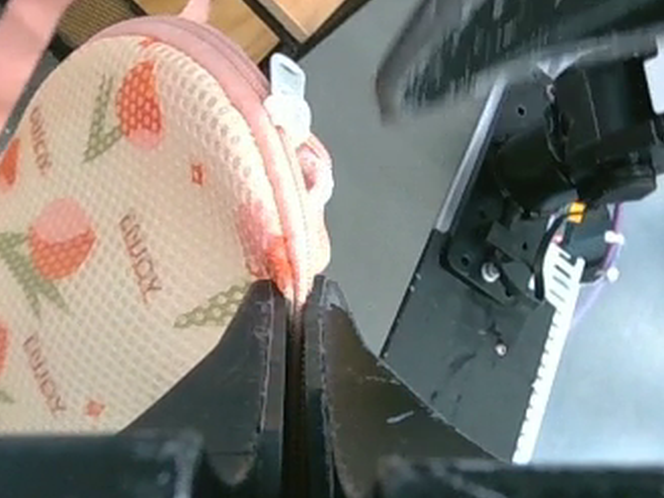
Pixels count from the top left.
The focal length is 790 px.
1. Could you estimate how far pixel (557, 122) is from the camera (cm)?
~50.7 cm
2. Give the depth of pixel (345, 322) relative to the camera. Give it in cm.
~12.1 cm
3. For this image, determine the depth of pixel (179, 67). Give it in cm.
~15.5 cm
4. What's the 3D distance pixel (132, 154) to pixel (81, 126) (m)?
~0.025 m
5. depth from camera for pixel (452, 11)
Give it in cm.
~12.5 cm
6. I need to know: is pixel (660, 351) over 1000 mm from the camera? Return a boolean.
false
